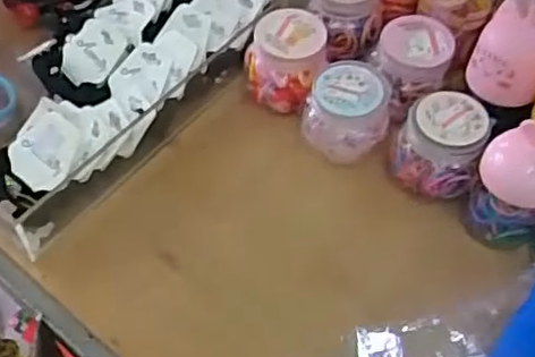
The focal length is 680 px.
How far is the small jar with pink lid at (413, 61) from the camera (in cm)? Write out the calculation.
Edges: (408, 15), (408, 107)
Physical size ≈ 7.0 cm
Apparent size = 107 - 15 = 92 px
Depth = focal length × physical size / apparent size = 680 × 7.0 / 92 = 51.7 cm
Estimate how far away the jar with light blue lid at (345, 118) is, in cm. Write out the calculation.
Edges: (346, 60), (346, 164)
Physical size ≈ 7.6 cm
Apparent size = 164 - 60 = 104 px
Depth = focal length × physical size / apparent size = 680 × 7.6 / 104 = 49.7 cm
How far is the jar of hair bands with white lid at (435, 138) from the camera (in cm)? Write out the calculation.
Edges: (460, 92), (419, 194)
Physical size ≈ 7.8 cm
Apparent size = √((460 - 419)² + (194 - 92)²) = 110 px
Depth = focal length × physical size / apparent size = 680 × 7.8 / 110 = 48.2 cm
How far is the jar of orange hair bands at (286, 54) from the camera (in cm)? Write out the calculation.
Edges: (285, 7), (285, 113)
Physical size ≈ 8.1 cm
Apparent size = 113 - 7 = 106 px
Depth = focal length × physical size / apparent size = 680 × 8.1 / 106 = 52.0 cm
